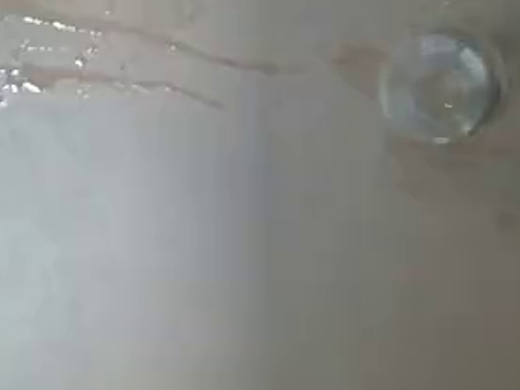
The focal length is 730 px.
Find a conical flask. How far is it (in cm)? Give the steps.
Location: (439, 83)
Edges: (377, 86), (503, 86)
Apparent span = 503 - 377 = 126 px
True span ≈ 9.9 cm
Depth = focal length × true span / apparent span = 730 × 9.9 / 126 = 57.4 cm
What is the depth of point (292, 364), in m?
0.615
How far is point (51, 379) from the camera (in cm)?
63.1
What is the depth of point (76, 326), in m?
0.623
